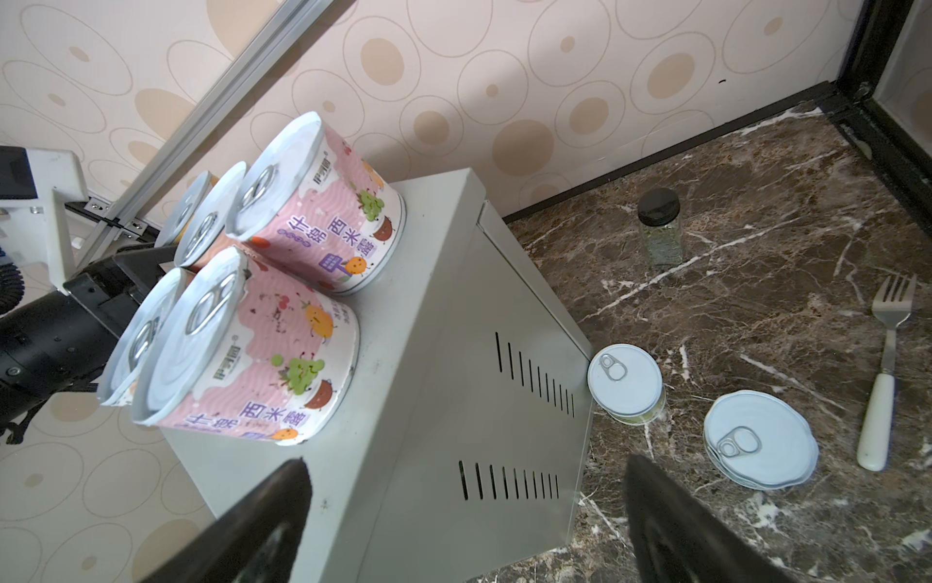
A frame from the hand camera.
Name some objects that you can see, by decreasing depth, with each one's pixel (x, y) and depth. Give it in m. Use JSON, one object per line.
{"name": "glass jar black lid", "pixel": [658, 206], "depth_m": 0.374}
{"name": "small tin can", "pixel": [624, 380], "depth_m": 0.361}
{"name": "white round can", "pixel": [756, 439], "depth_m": 0.285}
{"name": "grey metal cabinet", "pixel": [455, 449], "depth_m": 0.190}
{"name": "small tin can", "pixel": [309, 205], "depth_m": 0.151}
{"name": "small tin can", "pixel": [249, 350], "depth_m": 0.127}

